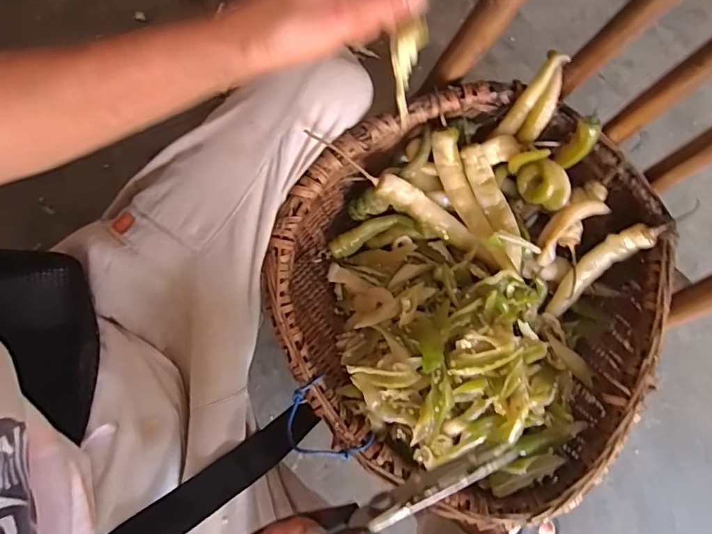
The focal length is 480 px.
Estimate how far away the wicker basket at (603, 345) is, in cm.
46.0
